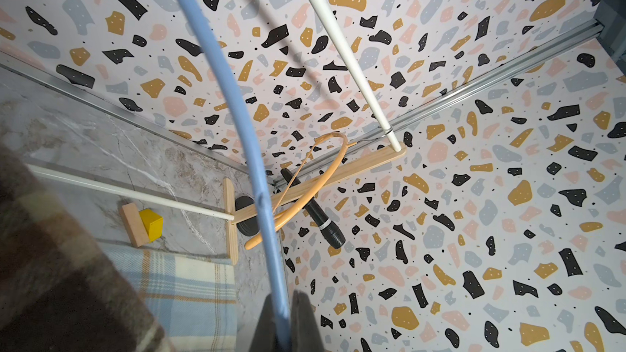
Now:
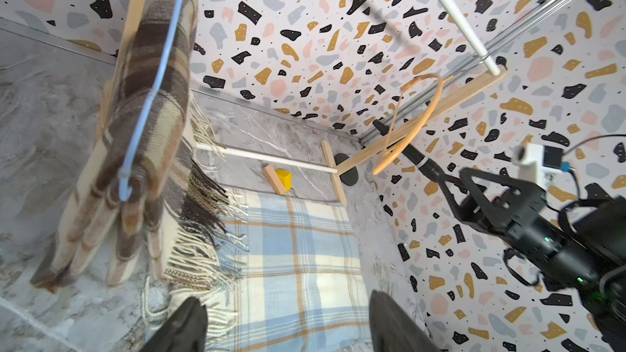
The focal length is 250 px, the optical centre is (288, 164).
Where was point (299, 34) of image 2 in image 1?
[201, 50]
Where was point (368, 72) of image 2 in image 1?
[285, 115]
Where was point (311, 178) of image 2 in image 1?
[196, 224]
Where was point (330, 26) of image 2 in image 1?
[241, 53]
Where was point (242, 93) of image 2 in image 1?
[122, 101]
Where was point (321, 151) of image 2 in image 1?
[221, 190]
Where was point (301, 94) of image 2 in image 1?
[206, 120]
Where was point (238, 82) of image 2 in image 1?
[116, 86]
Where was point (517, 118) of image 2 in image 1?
[415, 194]
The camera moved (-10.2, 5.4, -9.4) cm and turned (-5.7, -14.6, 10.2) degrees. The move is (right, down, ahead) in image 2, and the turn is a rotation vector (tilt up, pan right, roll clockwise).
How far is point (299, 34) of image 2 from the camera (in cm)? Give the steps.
In image 1: (201, 50)
Lens distortion: small, but non-square pixels can throw off triangulation
Depth: about 56.7 cm
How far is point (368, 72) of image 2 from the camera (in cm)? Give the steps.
In image 1: (285, 115)
Lens distortion: small
Without the rotation = (285, 115) rotated by (5.7, 14.6, -10.2) degrees = (339, 82)
Shift in x = 339 - 368 = -29 px
Pixels from centre = 339 - 288 = 51 px
Depth = (focal length * move right - pixels from centre * move ahead) / shift = (250 * (-10.2) - 51 * (-9.4)) / (-29) = (-2550 - (-479.4)) / (-29) = -2070.6 / (-29) = 71.4 cm
